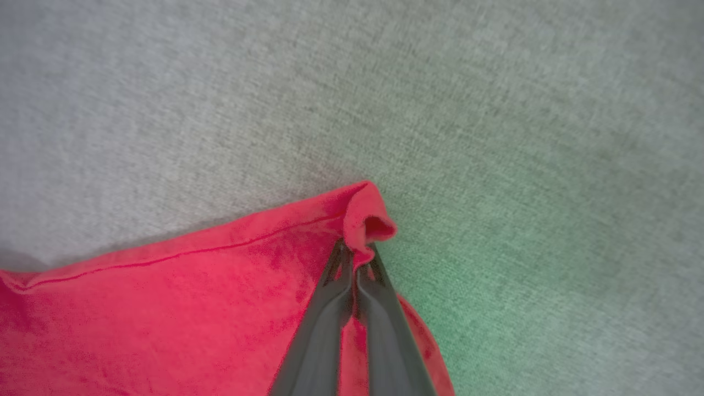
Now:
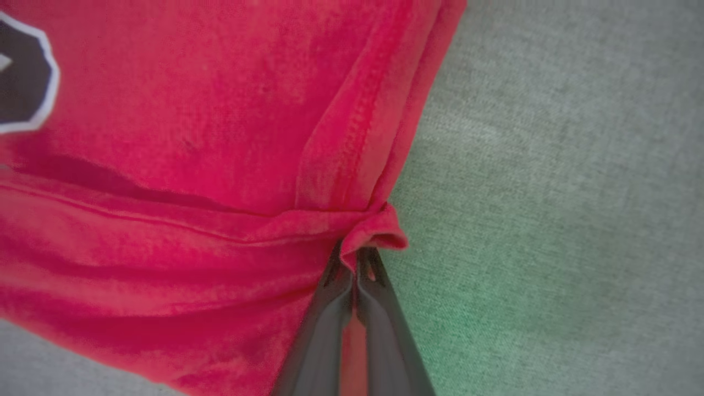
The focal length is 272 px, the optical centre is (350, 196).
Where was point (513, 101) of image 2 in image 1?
out of view
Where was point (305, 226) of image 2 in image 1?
moved
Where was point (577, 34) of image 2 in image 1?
out of view
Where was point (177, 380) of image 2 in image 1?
out of view
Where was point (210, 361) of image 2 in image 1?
out of view
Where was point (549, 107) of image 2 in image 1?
out of view
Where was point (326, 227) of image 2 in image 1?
moved
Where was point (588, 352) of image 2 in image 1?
out of view
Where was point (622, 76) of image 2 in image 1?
out of view
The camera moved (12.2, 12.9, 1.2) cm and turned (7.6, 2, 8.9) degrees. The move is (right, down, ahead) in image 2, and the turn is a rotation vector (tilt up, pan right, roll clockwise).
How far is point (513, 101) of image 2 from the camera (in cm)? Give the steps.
Same point in image 1: out of view, so can't triangulate
Depth by eye ≈ 8.8 cm
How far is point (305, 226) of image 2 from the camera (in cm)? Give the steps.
Same point in image 1: it moved, so can't triangulate
Depth by eye ≈ 8.6 cm
